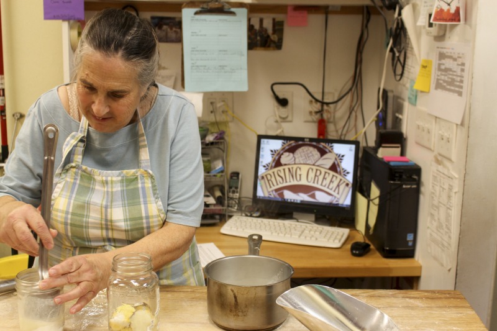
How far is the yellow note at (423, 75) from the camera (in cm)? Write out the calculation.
Edge pixels: (425, 59), (421, 91)
Physical size ~ 10.9 cm
Size in pixels = sqrt((425 - 421)**2 + (91 - 59)**2) = 32 px
Focal length ~ 580 px
Depth = focal length * physical size / size in pixels = 580 * 10.9 / 32 = 197.6 cm
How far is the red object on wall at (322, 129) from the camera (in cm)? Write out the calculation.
Edge pixels: (322, 117), (321, 138)
Physical size ~ 8.8 cm
Size in pixels = sqrt((322 - 321)**2 + (138 - 117)**2) = 21 px
Depth = focal length * physical size / size in pixels = 580 * 8.8 / 21 = 243.0 cm
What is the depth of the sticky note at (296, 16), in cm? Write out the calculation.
Edge pixels: (286, 16), (307, 16)
Physical size ~ 8.6 cm
Size in pixels = 307 - 286 = 21 px
Depth = focal length * physical size / size in pixels = 580 * 8.6 / 21 = 237.5 cm
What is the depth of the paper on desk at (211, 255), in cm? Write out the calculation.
Edge pixels: (201, 266), (224, 254)
Physical size ~ 9.1 cm
Size in pixels = sqrt((224 - 201)**2 + (266 - 254)**2) = 26 px
Depth = focal length * physical size / size in pixels = 580 * 9.1 / 26 = 203.0 cm
